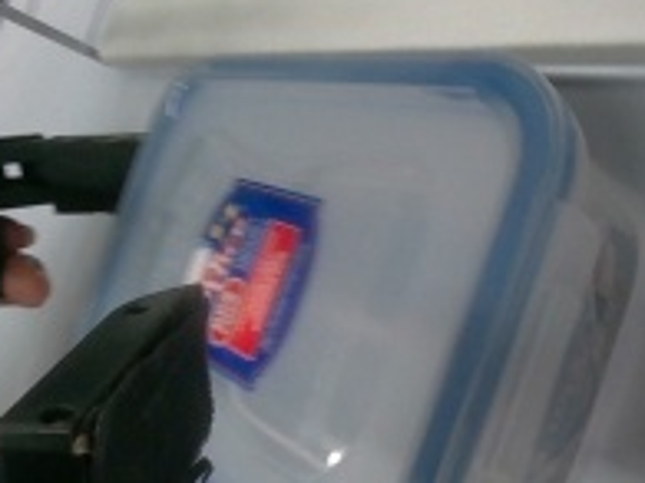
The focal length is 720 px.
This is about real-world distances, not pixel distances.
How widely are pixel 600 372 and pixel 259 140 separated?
0.274 feet

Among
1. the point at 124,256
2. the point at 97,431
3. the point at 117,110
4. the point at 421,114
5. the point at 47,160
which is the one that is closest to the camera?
the point at 97,431

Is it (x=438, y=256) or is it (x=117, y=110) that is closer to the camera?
(x=438, y=256)

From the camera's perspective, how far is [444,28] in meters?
0.18

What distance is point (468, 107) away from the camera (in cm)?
11.3

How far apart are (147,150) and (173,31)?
0.12 metres

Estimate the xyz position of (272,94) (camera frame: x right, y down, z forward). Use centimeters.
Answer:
(-1.0, -3.1, 15.5)

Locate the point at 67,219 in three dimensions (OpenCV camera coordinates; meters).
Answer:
(-0.118, -0.009, 0.350)

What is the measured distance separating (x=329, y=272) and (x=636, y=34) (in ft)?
0.25

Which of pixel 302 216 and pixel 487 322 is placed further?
pixel 302 216

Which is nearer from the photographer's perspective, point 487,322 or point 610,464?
point 487,322

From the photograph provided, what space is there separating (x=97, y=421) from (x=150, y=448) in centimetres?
1.3

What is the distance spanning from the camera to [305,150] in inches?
5.51

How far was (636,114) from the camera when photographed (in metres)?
0.15

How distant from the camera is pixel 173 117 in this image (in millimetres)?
188

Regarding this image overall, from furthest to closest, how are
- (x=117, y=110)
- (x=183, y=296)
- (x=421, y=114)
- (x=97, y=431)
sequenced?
(x=117, y=110) > (x=421, y=114) > (x=183, y=296) > (x=97, y=431)

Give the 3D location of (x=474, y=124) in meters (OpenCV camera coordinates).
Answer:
(0.024, -0.018, 0.111)

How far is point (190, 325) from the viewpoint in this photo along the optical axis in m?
0.09

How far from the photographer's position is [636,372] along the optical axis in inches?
5.13

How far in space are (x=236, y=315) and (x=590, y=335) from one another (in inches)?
2.74

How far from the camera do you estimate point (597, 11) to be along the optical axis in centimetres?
14.6

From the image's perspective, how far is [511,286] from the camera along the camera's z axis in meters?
0.10

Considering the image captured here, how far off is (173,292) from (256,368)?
0.128 ft
